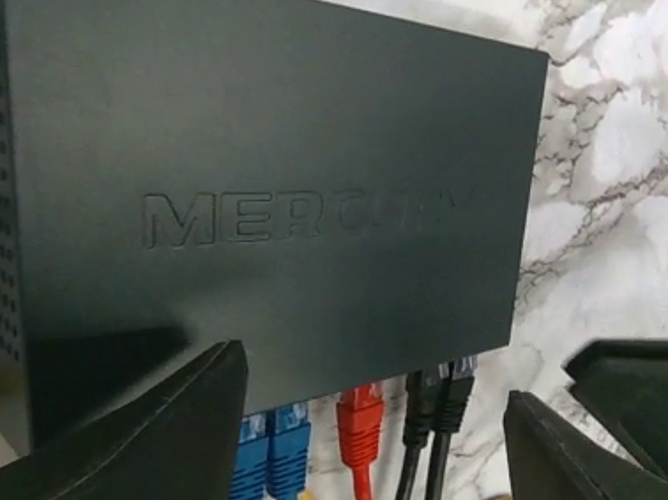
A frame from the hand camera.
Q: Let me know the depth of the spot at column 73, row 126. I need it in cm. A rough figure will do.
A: ~13 cm
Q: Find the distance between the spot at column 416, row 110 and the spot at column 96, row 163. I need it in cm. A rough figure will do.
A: ~9 cm
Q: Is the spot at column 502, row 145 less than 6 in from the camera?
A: No
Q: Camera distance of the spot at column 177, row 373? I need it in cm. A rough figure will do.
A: ~13 cm
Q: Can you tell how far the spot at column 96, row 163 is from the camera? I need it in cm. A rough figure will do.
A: ~14 cm
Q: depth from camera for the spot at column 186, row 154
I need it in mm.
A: ~149 mm
